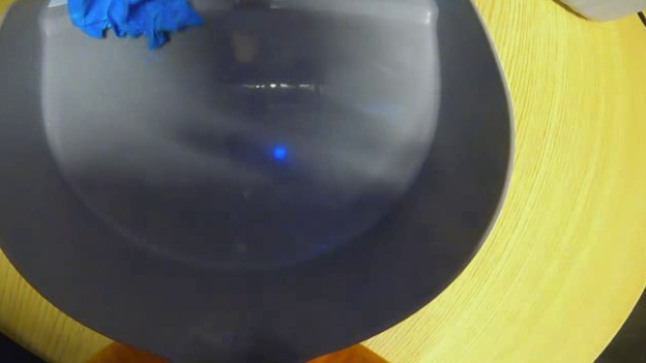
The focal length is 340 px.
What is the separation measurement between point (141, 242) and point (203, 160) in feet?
0.17

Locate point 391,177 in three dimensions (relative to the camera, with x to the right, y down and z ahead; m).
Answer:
(0.031, -0.002, 0.148)

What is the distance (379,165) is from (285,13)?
8.5cm

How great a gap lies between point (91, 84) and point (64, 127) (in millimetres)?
26

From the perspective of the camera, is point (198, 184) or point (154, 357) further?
point (198, 184)

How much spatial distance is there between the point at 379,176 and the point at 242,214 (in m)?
0.06

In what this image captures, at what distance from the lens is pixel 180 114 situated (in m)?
0.12

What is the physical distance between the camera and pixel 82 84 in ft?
0.37

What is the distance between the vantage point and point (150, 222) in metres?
0.13

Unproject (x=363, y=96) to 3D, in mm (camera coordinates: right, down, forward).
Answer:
(19, -41, 140)

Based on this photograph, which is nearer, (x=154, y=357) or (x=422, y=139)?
(x=154, y=357)

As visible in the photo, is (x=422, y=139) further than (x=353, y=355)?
Yes

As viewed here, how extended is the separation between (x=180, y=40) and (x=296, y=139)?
0.07 meters

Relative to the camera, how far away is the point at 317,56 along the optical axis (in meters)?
0.13

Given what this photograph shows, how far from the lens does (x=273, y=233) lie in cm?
13.8

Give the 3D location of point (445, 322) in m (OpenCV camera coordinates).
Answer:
(0.076, 0.089, 0.166)

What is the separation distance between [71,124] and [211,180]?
0.07m

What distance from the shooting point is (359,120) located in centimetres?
14.1

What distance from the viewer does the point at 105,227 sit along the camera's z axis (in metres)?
0.12

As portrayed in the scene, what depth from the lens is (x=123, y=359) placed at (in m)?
0.08

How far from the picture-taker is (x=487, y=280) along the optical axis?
0.17 meters
